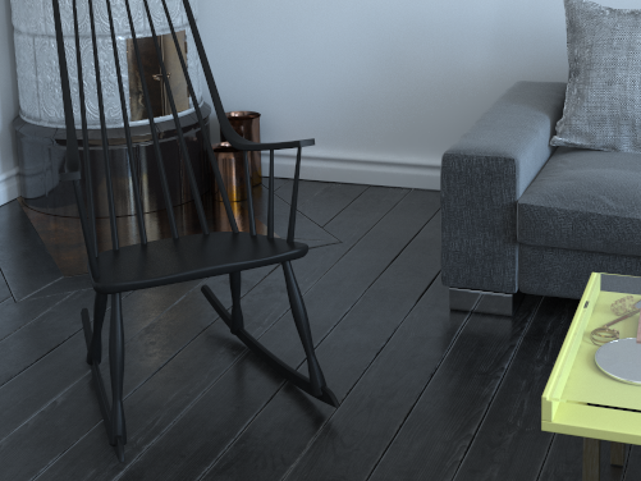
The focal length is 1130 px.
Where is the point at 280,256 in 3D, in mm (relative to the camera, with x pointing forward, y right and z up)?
(2687, -92, -35)

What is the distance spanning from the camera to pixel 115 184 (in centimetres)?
422

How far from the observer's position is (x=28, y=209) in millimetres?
4382

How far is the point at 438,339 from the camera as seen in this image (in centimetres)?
315

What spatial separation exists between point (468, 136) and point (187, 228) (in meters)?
1.25

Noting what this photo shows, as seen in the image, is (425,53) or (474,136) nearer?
(474,136)

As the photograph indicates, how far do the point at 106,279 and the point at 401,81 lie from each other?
2069mm

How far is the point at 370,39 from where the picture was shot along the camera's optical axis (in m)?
4.35

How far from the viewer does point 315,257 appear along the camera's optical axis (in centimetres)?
379

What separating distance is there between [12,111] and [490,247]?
7.14 ft

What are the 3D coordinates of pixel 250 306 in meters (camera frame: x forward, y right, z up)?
(3.42, -0.21, -0.19)

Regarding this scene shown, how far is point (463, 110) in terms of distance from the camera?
4.31m

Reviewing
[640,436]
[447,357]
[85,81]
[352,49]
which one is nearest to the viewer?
[640,436]

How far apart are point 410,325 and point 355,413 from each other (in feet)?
1.72

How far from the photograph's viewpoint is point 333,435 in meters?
2.69

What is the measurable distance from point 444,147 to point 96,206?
1343 millimetres

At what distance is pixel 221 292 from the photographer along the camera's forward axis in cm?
353

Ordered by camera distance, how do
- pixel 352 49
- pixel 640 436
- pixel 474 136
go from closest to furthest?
pixel 640 436
pixel 474 136
pixel 352 49

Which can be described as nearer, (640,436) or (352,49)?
(640,436)

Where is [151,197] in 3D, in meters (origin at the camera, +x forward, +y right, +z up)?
(4.28, -0.63, 0.16)

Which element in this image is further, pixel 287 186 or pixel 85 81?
pixel 287 186

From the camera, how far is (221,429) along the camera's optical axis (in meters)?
2.74

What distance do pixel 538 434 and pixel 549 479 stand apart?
0.61ft
